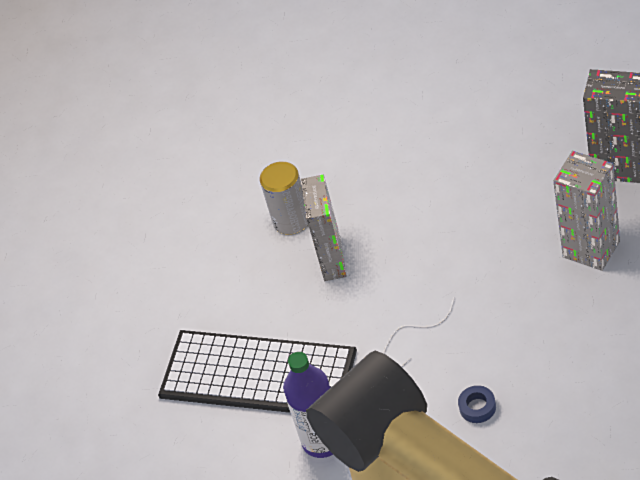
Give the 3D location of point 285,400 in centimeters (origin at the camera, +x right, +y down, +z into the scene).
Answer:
(-5.4, 25.3, 307.4)

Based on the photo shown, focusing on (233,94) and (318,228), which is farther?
(233,94)

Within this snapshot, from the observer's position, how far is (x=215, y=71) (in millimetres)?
3581

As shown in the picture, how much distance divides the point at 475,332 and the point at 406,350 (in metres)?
0.114

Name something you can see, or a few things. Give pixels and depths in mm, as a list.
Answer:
- box (587, 210): 3038 mm
- keyboard (243, 369): 3126 mm

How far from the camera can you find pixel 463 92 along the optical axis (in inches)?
135.49

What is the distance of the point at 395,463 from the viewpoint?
7.973 feet

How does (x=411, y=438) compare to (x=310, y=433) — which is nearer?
(x=411, y=438)

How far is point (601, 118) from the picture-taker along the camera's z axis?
10.304 ft

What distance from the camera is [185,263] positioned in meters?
3.307

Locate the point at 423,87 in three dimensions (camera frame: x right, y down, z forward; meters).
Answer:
(0.184, -0.271, 3.466)

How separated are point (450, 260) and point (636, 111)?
390 millimetres

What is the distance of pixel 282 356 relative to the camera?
312.9 cm

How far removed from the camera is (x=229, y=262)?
10.800 feet

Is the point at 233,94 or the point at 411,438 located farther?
the point at 233,94

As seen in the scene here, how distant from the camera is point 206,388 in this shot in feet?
10.221

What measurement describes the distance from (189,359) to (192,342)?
0.112ft

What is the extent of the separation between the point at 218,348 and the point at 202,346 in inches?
1.10
